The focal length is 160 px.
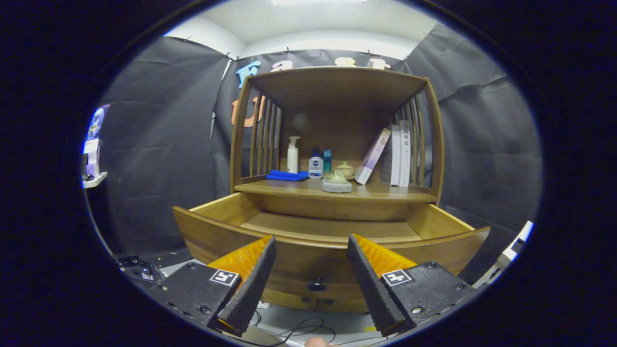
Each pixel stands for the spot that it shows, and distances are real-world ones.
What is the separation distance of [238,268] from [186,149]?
120.3 centimetres

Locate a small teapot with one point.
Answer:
(345, 169)

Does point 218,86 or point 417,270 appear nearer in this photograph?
point 417,270

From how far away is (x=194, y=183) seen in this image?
95.1 cm

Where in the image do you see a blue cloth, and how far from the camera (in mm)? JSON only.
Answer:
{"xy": [286, 176], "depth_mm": 577}

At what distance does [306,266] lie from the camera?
6.24 inches

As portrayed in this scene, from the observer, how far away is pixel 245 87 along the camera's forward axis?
14.59 inches

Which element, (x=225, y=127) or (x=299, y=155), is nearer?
(x=299, y=155)

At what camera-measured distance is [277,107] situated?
2.140ft

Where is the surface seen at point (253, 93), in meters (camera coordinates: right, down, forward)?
(-0.498, -0.791, 1.047)

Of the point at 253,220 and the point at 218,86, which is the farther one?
the point at 218,86

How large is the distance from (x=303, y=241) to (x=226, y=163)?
4.084 feet

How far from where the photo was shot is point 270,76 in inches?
14.24

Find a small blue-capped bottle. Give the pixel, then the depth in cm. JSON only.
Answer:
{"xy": [315, 166], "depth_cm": 66.2}

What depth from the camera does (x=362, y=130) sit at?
643mm

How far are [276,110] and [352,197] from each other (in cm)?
54.5

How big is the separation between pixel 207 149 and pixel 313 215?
43.34 inches

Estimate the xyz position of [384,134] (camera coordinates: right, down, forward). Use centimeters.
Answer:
(25.0, -16.9, 48.3)

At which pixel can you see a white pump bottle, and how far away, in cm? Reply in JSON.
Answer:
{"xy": [292, 155], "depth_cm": 63.3}

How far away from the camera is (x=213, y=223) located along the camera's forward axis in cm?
17.8

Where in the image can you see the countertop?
(385, 193)

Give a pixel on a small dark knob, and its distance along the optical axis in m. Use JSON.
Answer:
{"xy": [316, 284], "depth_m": 0.160}

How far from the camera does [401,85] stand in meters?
0.335
